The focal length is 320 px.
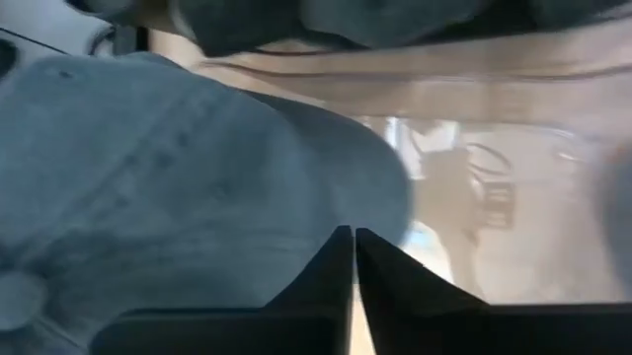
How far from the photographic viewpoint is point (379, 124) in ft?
0.799

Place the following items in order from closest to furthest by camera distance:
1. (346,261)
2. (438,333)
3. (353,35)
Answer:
(438,333)
(346,261)
(353,35)

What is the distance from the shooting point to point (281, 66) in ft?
0.878

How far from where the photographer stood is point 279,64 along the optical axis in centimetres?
26.8

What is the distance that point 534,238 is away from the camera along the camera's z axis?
0.211 m

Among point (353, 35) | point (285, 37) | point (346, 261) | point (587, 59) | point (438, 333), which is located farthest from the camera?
point (587, 59)

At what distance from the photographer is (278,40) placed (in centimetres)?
14.6

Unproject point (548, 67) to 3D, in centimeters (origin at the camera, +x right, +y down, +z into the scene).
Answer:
(14.8, -7.3, 20.4)

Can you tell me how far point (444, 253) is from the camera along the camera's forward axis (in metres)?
0.231

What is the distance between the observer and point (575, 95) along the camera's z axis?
200 mm

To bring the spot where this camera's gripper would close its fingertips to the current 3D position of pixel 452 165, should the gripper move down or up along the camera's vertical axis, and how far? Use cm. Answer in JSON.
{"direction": "up", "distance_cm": 3.0}

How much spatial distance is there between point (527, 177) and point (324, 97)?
0.157 m

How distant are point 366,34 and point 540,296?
0.690 ft

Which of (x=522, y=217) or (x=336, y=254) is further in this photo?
(x=522, y=217)

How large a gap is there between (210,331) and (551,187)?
0.238 m

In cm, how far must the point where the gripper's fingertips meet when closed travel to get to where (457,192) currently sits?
14.7

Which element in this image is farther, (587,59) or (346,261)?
(587,59)

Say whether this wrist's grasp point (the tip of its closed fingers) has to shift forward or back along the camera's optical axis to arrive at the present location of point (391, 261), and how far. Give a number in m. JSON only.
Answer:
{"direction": "back", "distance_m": 0.032}

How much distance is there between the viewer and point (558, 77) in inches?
7.96

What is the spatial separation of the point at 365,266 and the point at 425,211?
0.165 meters

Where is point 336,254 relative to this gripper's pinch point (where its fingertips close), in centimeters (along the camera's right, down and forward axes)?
(-0.6, 0.0, -2.8)

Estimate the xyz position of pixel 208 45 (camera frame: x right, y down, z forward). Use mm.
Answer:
(-48, -59, 138)

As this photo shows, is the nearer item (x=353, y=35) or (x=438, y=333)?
(x=438, y=333)

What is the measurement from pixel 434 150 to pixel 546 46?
0.308ft

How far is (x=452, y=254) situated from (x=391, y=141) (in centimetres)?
9.4

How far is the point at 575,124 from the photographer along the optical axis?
201 mm

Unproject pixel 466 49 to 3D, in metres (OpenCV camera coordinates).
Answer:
(0.102, -0.091, 0.220)
